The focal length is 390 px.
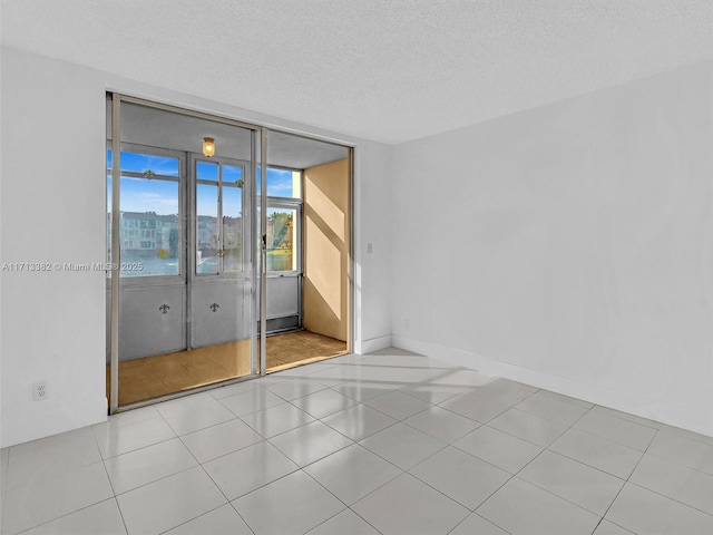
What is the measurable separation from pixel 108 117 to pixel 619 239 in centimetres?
406

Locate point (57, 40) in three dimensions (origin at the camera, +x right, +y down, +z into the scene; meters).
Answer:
(-1.84, -1.39, 2.41)

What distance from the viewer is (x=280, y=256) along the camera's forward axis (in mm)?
5891

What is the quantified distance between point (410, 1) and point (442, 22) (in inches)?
11.1

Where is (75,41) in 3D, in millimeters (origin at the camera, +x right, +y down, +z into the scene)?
(-1740, -1396, 2426)

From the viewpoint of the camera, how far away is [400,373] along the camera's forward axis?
4004 mm

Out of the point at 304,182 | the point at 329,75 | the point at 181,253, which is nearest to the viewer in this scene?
the point at 329,75

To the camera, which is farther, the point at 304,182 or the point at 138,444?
the point at 304,182

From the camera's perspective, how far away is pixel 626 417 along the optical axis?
302 cm

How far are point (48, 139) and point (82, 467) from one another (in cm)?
212

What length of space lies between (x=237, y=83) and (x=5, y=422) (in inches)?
111

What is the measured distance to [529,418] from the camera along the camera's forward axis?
9.82 feet

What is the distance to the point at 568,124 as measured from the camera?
335 cm

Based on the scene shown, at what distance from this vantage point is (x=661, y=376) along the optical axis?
2932 millimetres

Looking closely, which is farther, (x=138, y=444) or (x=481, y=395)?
(x=481, y=395)

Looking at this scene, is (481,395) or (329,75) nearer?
(329,75)

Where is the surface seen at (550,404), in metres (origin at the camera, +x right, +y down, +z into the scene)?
(1.62, 1.14, 3.26)

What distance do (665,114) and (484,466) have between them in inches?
110

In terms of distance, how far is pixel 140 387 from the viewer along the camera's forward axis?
3.26 meters

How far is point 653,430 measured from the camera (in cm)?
280

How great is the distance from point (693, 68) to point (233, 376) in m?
4.41

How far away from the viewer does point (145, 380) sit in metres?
3.28

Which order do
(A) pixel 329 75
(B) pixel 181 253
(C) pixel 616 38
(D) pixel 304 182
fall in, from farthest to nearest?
(D) pixel 304 182 > (B) pixel 181 253 > (A) pixel 329 75 > (C) pixel 616 38
